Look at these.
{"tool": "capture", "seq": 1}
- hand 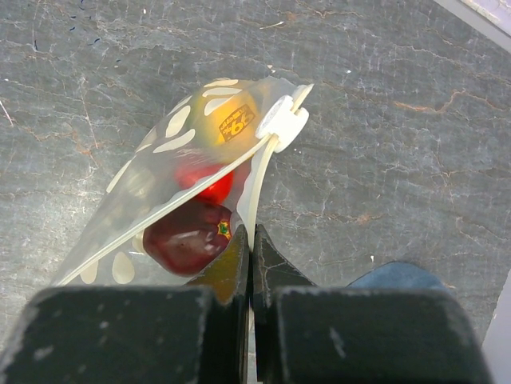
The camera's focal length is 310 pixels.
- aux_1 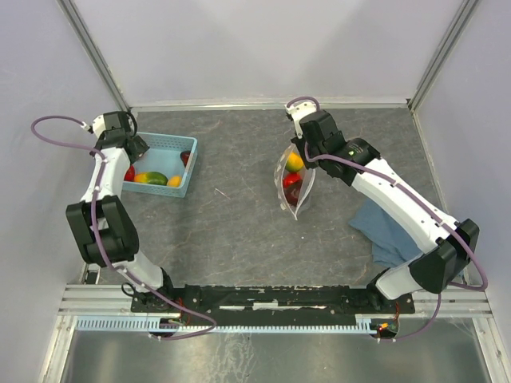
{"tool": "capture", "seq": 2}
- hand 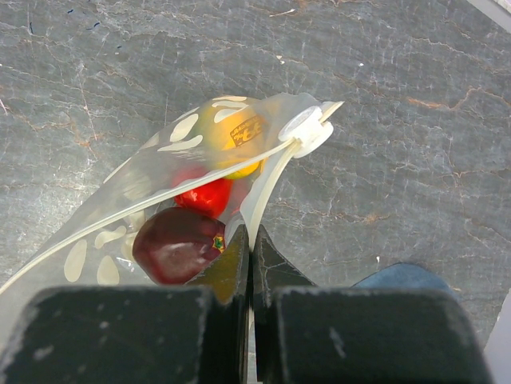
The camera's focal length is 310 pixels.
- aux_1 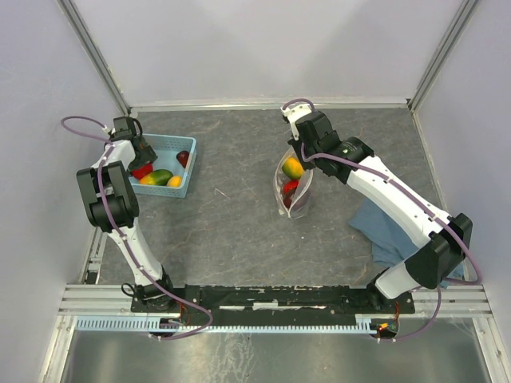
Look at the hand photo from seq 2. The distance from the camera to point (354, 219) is 41.1 centimeters.
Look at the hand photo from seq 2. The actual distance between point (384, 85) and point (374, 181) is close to 12.8 centimeters.
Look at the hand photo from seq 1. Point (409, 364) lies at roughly 3.0 centimeters from the camera.
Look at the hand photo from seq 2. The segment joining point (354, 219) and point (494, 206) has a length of 23.0 centimeters.
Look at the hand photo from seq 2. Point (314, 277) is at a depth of 40.3 centimeters.
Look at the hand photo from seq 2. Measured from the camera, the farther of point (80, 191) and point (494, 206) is point (494, 206).
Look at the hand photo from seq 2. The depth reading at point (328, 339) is 3.1 centimeters.
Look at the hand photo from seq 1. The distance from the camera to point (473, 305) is 47.0 centimeters.
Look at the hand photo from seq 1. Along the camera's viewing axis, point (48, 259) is 34.7 centimeters out.
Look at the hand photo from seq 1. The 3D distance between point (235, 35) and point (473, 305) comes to 52.0 centimeters.
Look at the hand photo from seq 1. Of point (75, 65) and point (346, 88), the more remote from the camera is point (346, 88).
